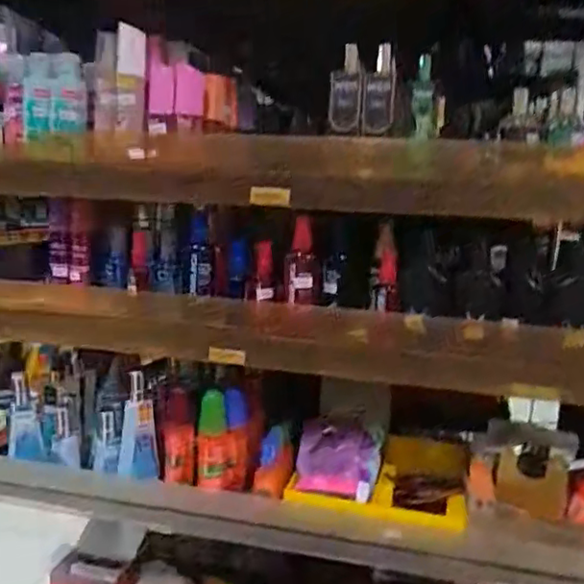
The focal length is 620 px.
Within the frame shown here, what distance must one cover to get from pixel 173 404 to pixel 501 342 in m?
0.444

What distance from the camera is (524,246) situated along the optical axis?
69.6 centimetres

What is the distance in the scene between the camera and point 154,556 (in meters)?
1.128

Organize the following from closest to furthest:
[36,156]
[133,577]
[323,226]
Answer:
[323,226] < [36,156] < [133,577]

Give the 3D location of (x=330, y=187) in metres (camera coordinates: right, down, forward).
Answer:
(0.047, -0.126, 0.747)

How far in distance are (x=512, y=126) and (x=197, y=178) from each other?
385mm

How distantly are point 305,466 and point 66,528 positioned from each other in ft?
3.978

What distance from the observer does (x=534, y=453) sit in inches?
31.50

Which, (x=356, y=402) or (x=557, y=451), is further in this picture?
(x=356, y=402)

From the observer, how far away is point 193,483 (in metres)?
0.835

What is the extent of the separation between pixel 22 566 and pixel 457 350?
1597 millimetres

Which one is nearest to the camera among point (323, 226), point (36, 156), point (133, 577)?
point (323, 226)

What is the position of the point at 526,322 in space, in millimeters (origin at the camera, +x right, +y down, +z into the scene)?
(272, 35, 715)

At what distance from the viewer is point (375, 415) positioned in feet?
3.031

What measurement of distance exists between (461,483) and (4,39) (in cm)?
205.0

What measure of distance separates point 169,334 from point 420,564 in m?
0.438

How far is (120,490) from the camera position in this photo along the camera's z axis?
866 millimetres

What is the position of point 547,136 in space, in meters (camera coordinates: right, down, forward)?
(0.278, -0.169, 0.672)

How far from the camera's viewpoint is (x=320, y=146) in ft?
2.431

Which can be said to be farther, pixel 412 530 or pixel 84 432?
pixel 84 432

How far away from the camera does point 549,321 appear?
0.714 meters

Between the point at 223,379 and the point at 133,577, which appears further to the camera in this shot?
the point at 133,577

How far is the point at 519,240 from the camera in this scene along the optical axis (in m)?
0.697
